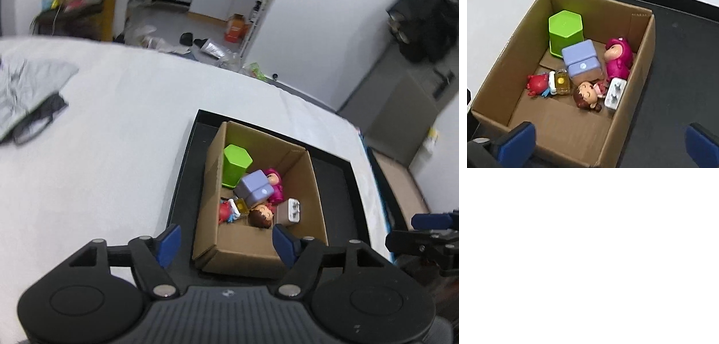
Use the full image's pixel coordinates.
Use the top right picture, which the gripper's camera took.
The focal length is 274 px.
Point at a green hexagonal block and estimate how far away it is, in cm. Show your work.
Pixel: (565, 29)
Edge pixels: (548, 34), (583, 32)
Size in the image = sqrt((583 - 548)^2 + (34 - 32)^2) = 35 px
True size: about 4.7 cm
Distance = focal length * true size / size in the image = 274 * 4.7 / 35 = 36.8 cm
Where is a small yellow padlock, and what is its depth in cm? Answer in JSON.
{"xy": [562, 81], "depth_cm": 36.3}
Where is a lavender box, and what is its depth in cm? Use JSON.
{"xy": [582, 59], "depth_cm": 34.9}
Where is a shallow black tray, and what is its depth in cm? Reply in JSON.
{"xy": [712, 75], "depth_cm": 39.0}
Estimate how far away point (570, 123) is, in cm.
34.7
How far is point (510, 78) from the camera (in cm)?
33.0
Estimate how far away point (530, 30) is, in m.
0.347
